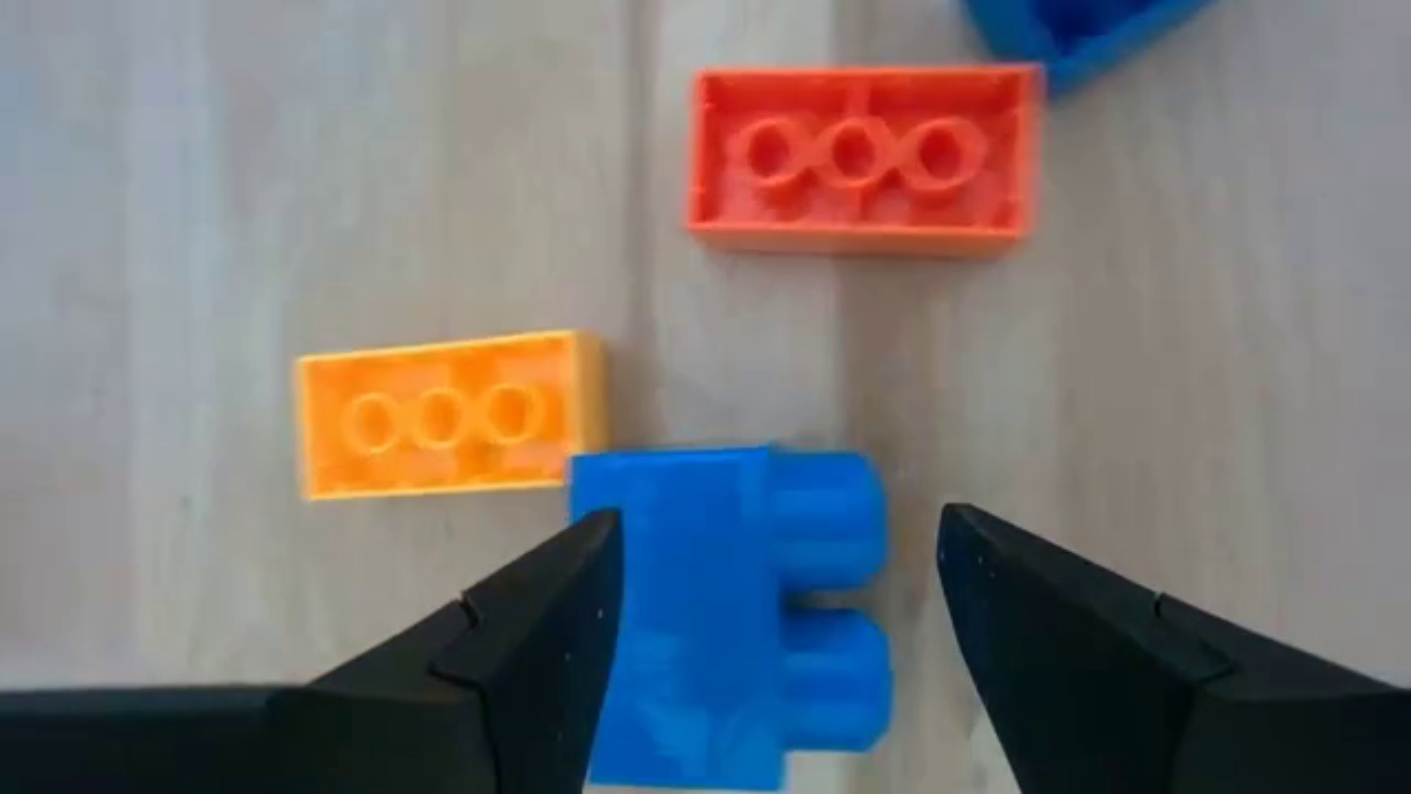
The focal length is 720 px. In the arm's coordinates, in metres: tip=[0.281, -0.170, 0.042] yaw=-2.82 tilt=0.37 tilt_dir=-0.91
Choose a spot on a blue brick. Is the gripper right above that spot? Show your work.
Blue brick: at (739, 607)
Spot straight below the gripper: (782, 510)
Error right in the image ≈ -0.008 m
Error up in the image ≈ -0.017 m
Image right, in the arm's axes = (cos(yaw), sin(yaw)) = (cos(-2.82), sin(-2.82)) = (-0.949, -0.316)
Image up, in the arm's axes = (-sin(yaw), cos(yaw)) = (0.316, -0.949)
Move = error right * image right + error up * image up = -0.008 * (-0.949, -0.316) + (-0.017) * (0.316, -0.949) = (0.002, 0.019) m
Target = tip + move = (0.281, -0.170) + (0.002, 0.019) = (0.283, -0.151) m
Distance to move = sqrt(0.002^2 + 0.019^2) = 0.019 m
Lined up (within 0.02 m)? 0.019 < 0.02, so yes
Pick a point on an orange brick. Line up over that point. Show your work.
Orange brick: at (863, 153)
Spot straight below the gripper: (782, 510)
Error right in the image ≈ 0.015 m
Error up in the image ≈ 0.068 m
Image right, in the arm's axes = (cos(yaw), sin(yaw)) = (cos(-2.82), sin(-2.82)) = (-0.949, -0.316)
Image up, in the arm's axes = (-sin(yaw), cos(yaw)) = (0.316, -0.949)
Move = error right * image right + error up * image up = 0.015 * (-0.949, -0.316) + 0.068 * (0.316, -0.949) = (0.007, -0.069) m
Target = tip + move = (0.281, -0.170) + (0.007, -0.069) = (0.288, -0.239) m
Distance to move = sqrt(0.007^2 + (-0.069)^2) = 0.069 m
Lined up to begin with (within 0.02 m)? 0.069 >= 0.02, so no
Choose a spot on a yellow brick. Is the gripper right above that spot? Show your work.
Yellow brick: at (448, 413)
Spot straight below the gripper: (782, 510)
Error right in the image ≈ -0.072 m
Error up in the image ≈ 0.018 m
Image right, in the arm's axes = (cos(yaw), sin(yaw)) = (cos(-2.82), sin(-2.82)) = (-0.949, -0.316)
Image up, in the arm's axes = (-sin(yaw), cos(yaw)) = (0.316, -0.949)
Move = error right * image right + error up * image up = -0.072 * (-0.949, -0.316) + 0.018 * (0.316, -0.949) = (0.074, 0.006) m
Target = tip + move = (0.281, -0.170) + (0.074, 0.006) = (0.355, -0.164) m
Distance to move = sqrt(0.074^2 + 0.006^2) = 0.074 m
Lined up (within 0.02 m)? 0.074 >= 0.02, so no
